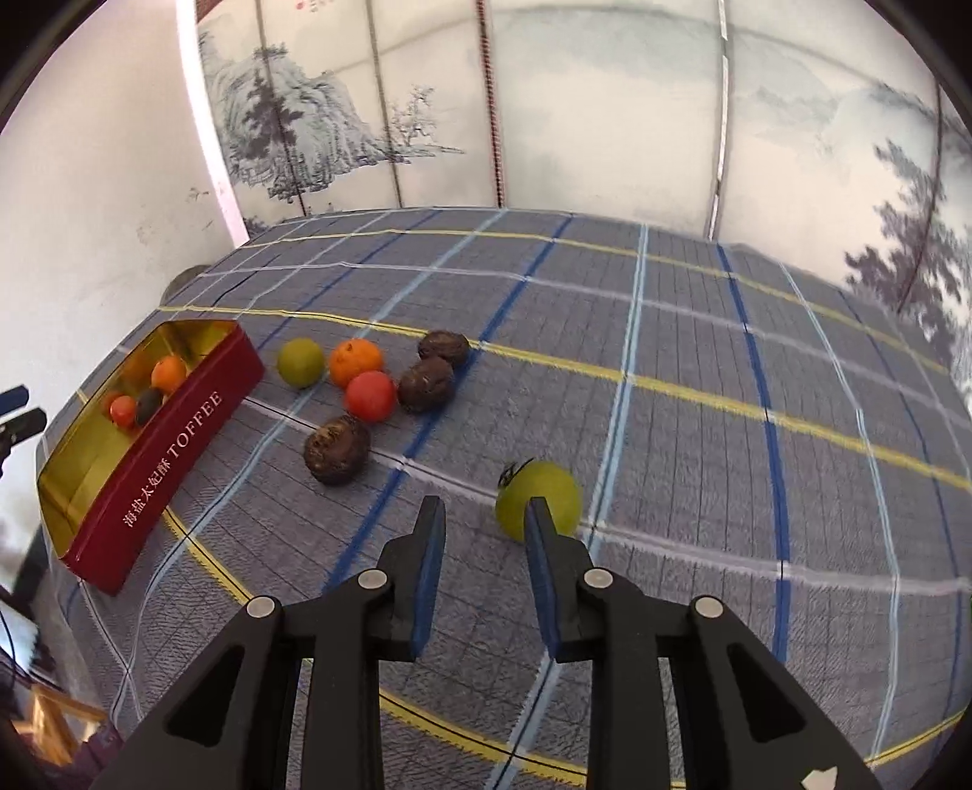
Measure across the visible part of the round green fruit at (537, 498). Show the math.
Real size ~ 3.6 cm
Edges: (495, 504), (581, 493)
Apparent size = sqrt((581 - 495)**2 + (504 - 493)**2) = 87 px
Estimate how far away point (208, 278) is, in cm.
50.3
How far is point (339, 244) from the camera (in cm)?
47.1
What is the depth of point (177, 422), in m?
0.193
